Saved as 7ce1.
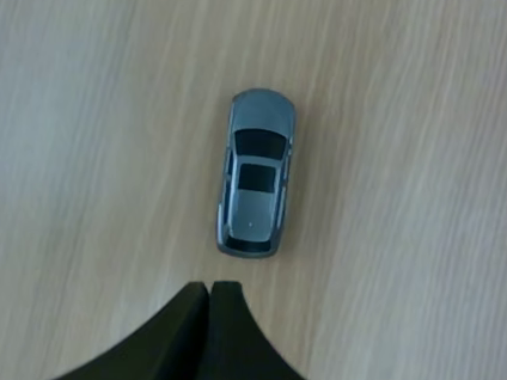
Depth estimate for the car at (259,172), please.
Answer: about 7.0in
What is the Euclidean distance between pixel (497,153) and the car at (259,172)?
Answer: about 4.1in
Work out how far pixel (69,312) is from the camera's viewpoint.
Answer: about 7.7in
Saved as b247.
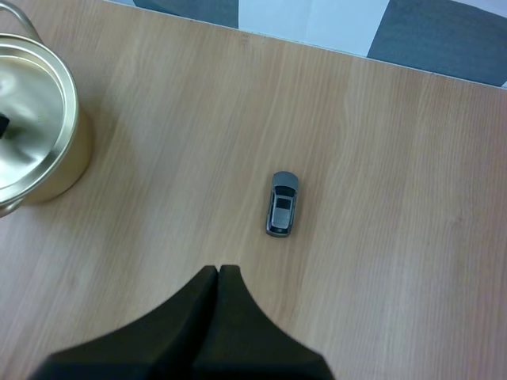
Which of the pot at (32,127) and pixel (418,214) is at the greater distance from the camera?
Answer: pixel (418,214)
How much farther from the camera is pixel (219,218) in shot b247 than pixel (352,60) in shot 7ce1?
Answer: 4.9in
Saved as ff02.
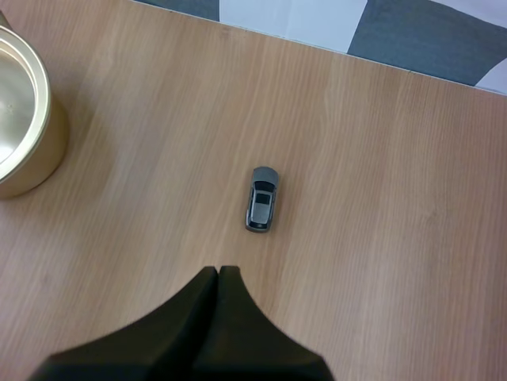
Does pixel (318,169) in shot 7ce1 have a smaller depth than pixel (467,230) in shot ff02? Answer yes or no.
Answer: yes
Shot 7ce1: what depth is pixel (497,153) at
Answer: about 7.7in
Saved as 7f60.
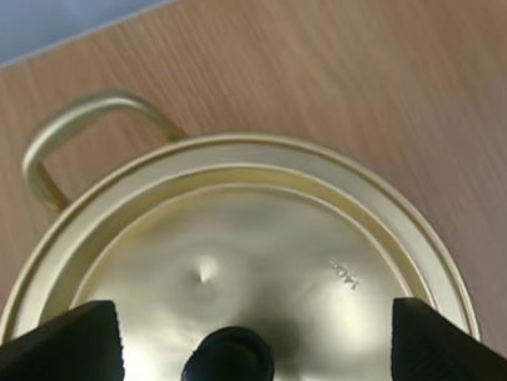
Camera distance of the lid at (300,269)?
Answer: about 7.0in
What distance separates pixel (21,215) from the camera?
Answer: about 10.5in
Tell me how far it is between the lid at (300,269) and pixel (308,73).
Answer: about 4.9in
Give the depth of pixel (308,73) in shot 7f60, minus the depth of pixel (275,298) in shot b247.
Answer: -1.6in
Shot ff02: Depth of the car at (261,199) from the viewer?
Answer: about 12.0in
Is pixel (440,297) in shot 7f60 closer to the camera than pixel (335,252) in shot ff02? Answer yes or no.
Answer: yes
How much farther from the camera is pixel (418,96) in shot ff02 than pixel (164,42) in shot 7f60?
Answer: 3.1in
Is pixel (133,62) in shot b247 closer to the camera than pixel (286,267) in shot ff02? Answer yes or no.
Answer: no
